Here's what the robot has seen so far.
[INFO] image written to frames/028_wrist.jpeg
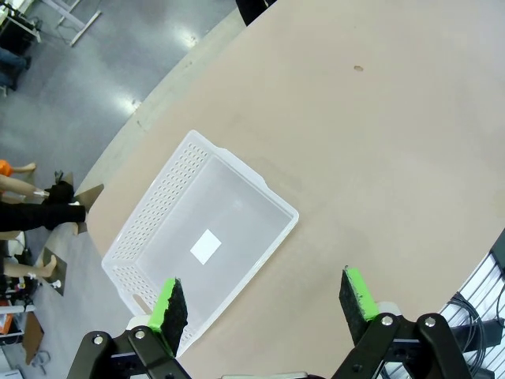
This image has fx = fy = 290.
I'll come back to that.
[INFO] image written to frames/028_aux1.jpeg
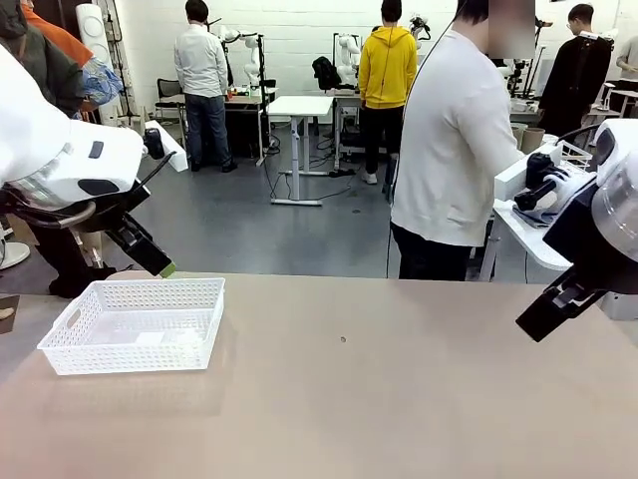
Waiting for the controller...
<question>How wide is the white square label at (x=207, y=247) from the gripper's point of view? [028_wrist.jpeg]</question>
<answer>Approx. 1.4 inches.</answer>
